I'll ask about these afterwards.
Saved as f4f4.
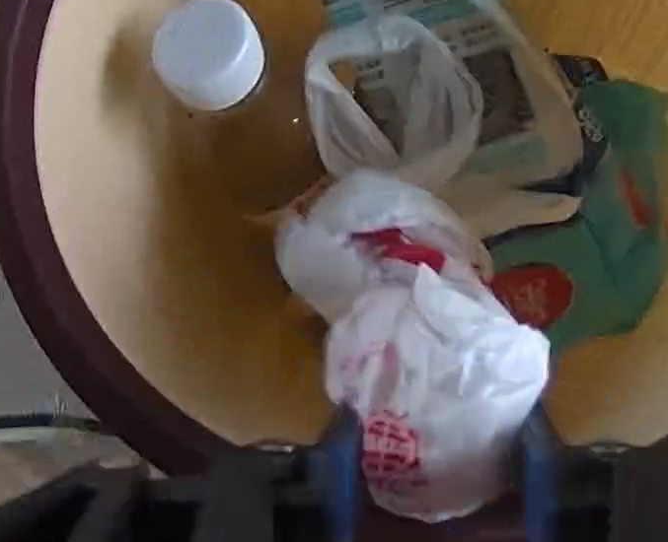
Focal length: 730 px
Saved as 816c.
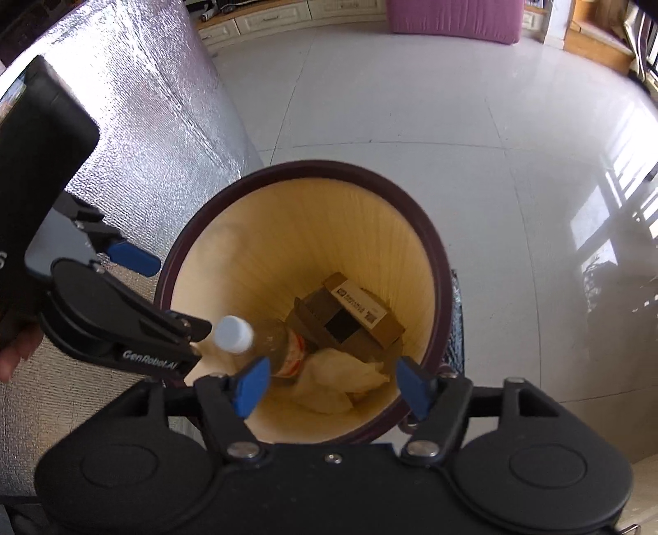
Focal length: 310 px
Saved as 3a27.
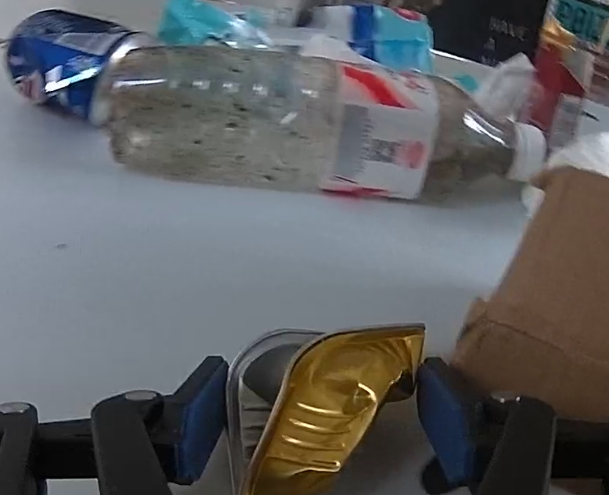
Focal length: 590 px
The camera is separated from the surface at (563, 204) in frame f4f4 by 244 mm.
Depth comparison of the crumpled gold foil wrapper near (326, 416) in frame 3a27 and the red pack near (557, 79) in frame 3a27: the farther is the red pack.
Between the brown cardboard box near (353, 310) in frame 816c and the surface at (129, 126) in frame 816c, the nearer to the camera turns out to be the surface at (129, 126) in frame 816c.
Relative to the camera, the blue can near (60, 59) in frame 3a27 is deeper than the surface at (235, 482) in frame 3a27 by 174 mm.
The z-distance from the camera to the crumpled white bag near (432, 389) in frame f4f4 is 116 mm.
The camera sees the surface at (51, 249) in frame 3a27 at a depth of 224 mm.
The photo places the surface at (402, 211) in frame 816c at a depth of 242 mm.
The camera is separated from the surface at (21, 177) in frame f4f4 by 176 mm.
